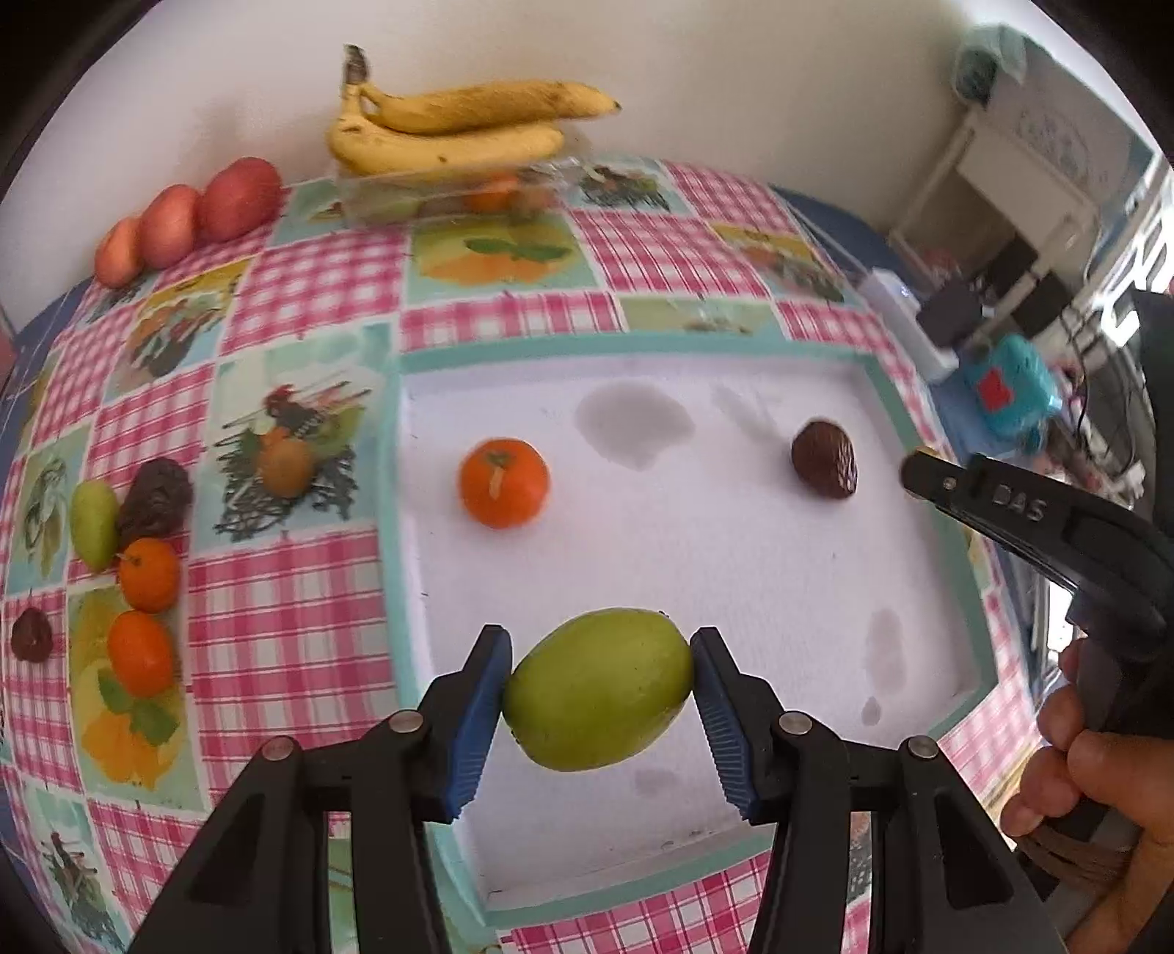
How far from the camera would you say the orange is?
About 0.16 meters.
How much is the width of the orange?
About 0.04 meters.
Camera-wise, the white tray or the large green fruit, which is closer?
The large green fruit.
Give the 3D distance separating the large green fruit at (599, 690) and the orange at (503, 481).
About 0.09 meters.
